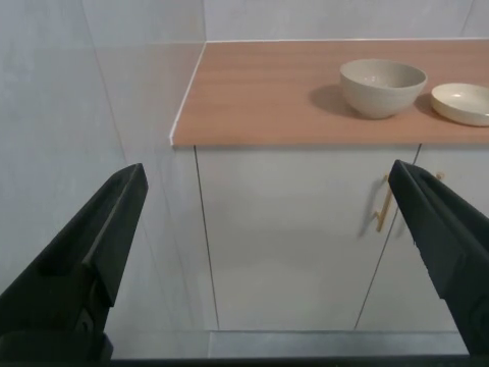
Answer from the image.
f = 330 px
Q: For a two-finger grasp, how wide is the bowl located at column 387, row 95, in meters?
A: Approximately 0.124 m.
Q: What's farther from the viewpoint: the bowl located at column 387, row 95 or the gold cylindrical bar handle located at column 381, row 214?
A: The gold cylindrical bar handle.
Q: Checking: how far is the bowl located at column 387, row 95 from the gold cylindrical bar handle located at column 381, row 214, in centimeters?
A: Approximately 24.5 cm.
